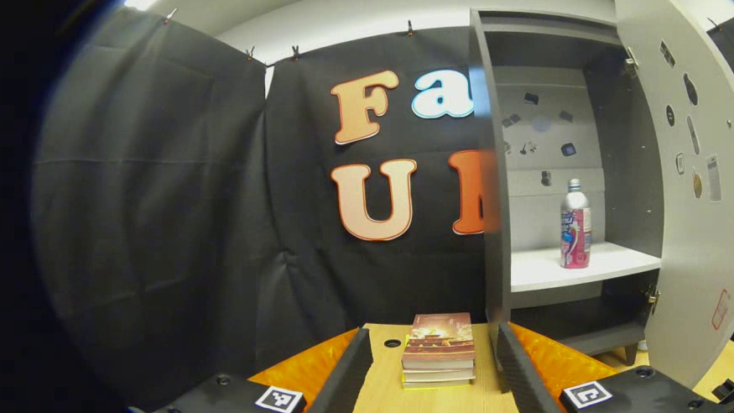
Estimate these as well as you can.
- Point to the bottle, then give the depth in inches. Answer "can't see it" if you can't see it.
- 574,227, 15.6 inches
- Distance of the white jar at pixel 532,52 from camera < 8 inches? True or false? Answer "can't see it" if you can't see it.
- can't see it
